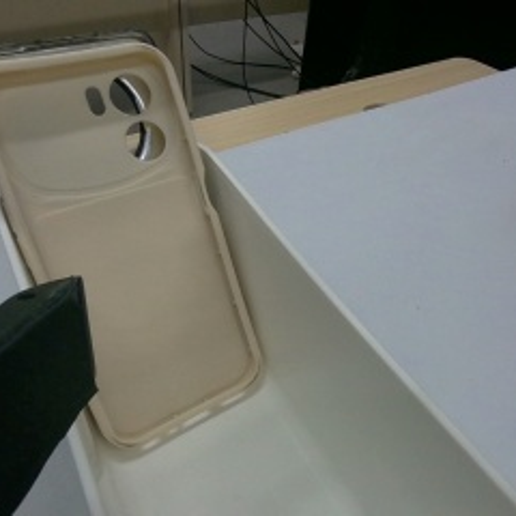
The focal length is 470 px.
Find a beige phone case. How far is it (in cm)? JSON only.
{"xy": [78, 110], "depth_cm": 19.6}
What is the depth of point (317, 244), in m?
0.33
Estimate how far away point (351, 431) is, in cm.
18.3
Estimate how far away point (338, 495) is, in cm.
20.2
